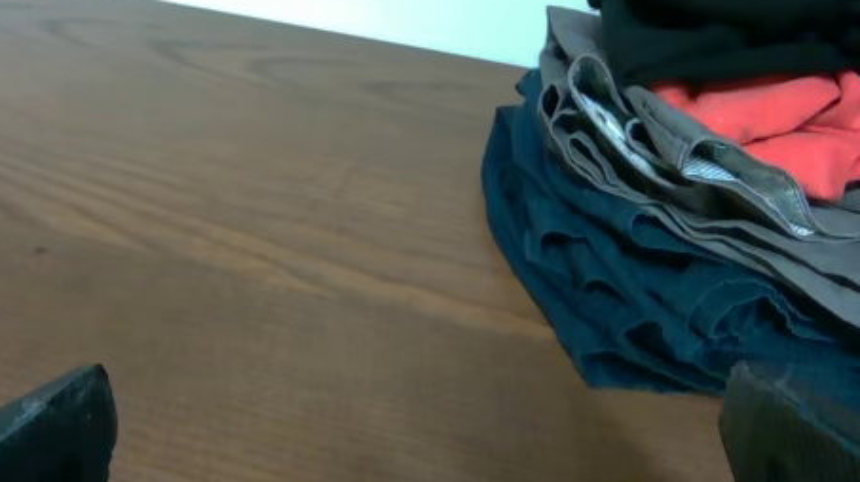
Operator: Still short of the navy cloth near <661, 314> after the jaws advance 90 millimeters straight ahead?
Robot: Yes
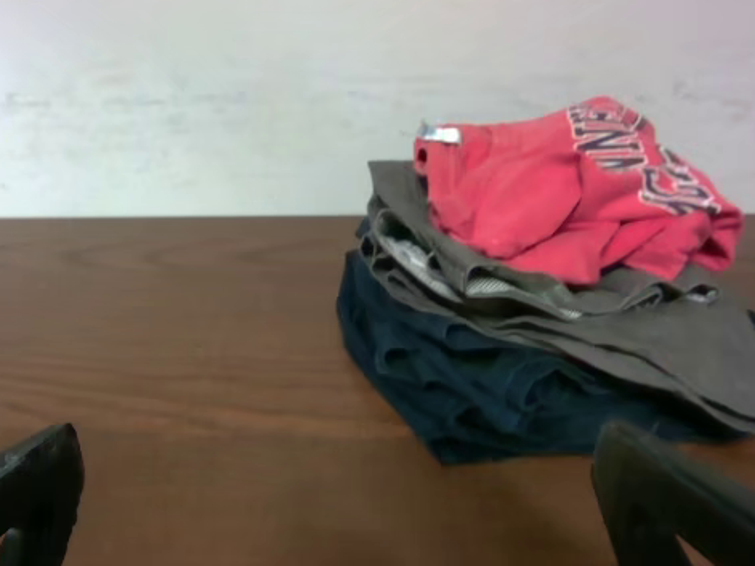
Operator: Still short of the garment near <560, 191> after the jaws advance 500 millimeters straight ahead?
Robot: No
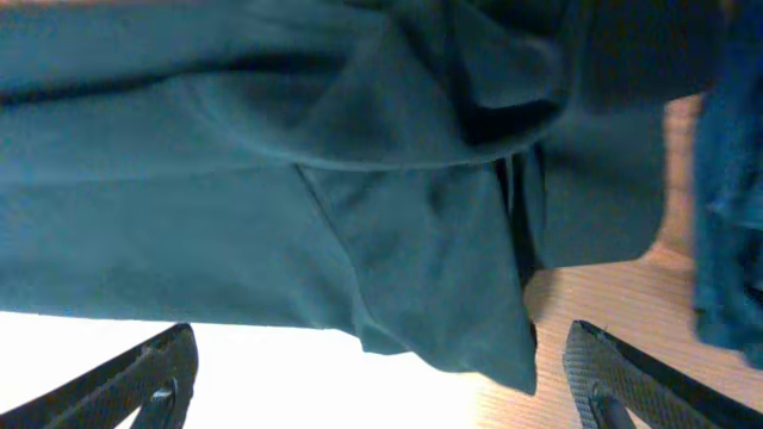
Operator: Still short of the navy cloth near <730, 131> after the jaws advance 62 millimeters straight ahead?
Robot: Yes
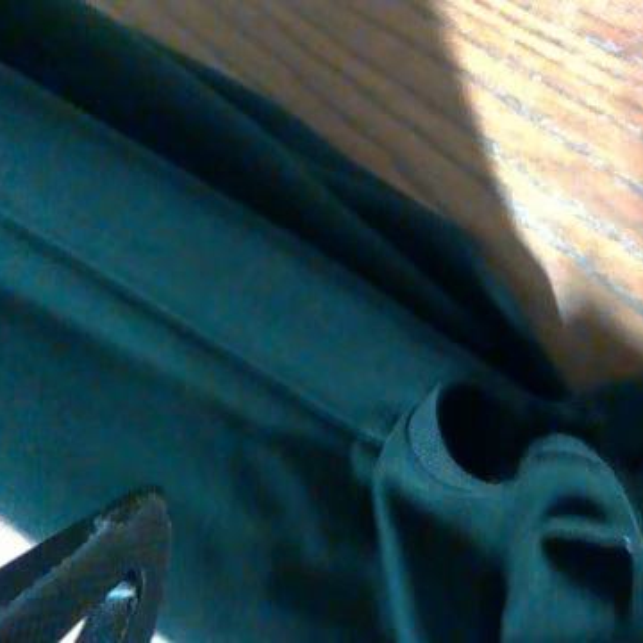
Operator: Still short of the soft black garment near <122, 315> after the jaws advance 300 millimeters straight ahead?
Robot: No
